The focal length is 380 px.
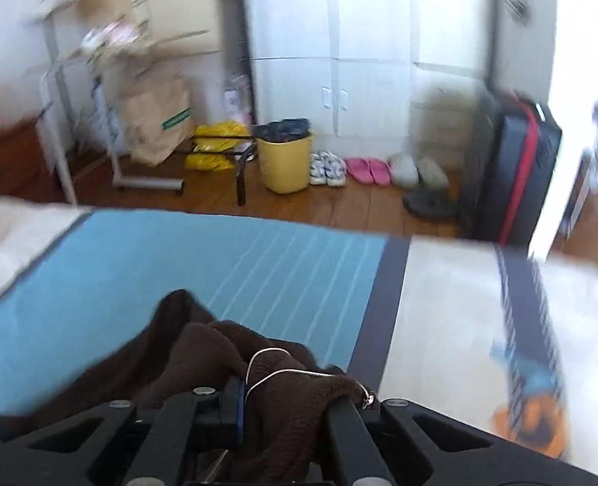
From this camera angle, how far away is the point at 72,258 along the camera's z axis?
504mm

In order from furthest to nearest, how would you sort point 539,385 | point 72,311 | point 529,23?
point 529,23, point 72,311, point 539,385

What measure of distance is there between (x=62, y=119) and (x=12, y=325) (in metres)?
1.672

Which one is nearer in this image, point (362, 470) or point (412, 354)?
point (362, 470)

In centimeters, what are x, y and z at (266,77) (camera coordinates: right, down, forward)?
(-12.7, -74.8, 162.7)

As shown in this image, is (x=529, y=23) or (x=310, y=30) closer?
(x=529, y=23)

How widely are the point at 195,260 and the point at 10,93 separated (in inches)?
61.33

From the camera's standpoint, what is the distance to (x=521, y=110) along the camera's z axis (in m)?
0.868

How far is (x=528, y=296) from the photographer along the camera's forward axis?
0.400 m

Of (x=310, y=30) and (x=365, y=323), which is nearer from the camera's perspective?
(x=365, y=323)

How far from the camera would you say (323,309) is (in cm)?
40.0

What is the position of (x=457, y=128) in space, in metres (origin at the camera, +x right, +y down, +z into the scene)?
(0.764, -0.559, 1.692)

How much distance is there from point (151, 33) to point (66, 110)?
58.1 cm

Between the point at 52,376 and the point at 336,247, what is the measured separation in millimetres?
370

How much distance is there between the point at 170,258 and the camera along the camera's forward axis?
0.493 m

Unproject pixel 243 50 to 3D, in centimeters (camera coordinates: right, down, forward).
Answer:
(-22.8, -89.0, 160.3)

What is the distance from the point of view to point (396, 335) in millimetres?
363

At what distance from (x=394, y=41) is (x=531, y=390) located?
5.217ft

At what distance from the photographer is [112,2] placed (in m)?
1.548

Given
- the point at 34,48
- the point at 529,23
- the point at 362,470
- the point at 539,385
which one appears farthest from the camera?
the point at 34,48

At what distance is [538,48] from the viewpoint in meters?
1.018

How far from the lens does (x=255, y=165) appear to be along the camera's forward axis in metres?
1.781

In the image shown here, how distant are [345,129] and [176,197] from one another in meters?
0.823
